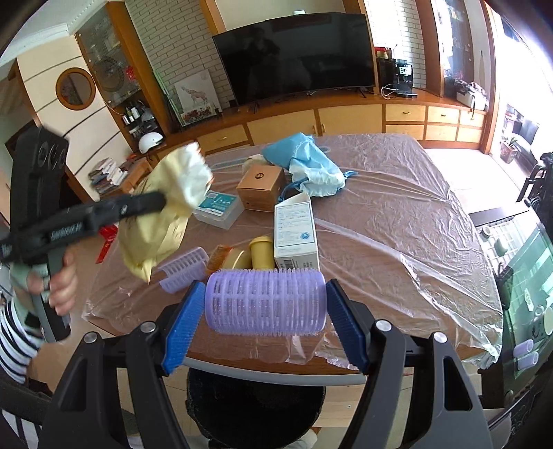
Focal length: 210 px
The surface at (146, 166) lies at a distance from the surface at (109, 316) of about 191 cm.
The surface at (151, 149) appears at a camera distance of 178 cm.
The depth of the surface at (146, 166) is 176 cm.
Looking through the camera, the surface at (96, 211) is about 12 cm away.
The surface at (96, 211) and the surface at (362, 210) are 30 cm apart.
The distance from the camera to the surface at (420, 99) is 120 cm.
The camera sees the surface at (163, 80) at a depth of 159 cm.
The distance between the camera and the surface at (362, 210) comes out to 27 cm.
